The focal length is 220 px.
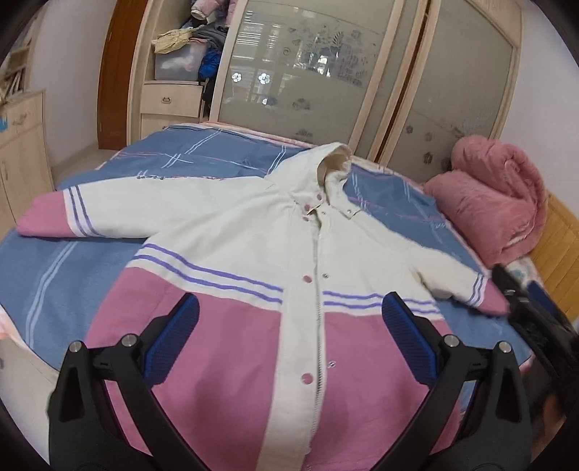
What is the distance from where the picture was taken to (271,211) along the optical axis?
1.544 feet

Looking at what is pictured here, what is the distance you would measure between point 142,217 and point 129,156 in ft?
1.458

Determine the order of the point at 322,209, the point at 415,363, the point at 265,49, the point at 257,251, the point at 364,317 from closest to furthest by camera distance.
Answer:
the point at 415,363 < the point at 364,317 < the point at 257,251 < the point at 322,209 < the point at 265,49

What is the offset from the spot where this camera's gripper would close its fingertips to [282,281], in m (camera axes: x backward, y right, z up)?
(-0.210, -0.010, -0.042)

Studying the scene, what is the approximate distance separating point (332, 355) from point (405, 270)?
271mm

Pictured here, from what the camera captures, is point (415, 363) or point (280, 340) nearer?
point (415, 363)

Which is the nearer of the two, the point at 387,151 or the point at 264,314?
the point at 264,314

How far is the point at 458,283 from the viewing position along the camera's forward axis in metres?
0.427

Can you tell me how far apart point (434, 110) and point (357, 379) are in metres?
1.448

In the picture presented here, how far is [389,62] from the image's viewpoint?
34.47 inches

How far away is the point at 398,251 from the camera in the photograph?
483 mm

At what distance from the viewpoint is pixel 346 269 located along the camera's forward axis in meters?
0.405

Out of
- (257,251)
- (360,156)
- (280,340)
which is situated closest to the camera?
(280,340)

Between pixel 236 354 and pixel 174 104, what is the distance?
1392mm

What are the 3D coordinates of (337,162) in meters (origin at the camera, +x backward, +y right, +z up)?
(-0.744, 0.168, 0.244)

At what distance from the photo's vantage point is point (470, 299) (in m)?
0.382

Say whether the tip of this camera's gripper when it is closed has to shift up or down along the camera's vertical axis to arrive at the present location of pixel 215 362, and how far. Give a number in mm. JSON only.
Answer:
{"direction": "down", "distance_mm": 107}

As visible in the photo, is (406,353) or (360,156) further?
(360,156)

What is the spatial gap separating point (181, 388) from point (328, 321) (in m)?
0.219

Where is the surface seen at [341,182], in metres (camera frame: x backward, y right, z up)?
(-0.731, 0.175, 0.167)

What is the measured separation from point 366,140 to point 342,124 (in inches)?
7.32

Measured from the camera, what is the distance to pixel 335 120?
110.3 cm

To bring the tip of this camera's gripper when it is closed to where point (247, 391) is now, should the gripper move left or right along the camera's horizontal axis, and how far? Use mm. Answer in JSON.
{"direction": "left", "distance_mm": 44}

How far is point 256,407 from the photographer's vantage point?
177 millimetres

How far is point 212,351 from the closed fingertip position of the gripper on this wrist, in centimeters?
15.4

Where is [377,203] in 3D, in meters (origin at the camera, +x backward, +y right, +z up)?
(-0.771, 0.325, 0.104)

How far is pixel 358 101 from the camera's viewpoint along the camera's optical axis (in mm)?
1026
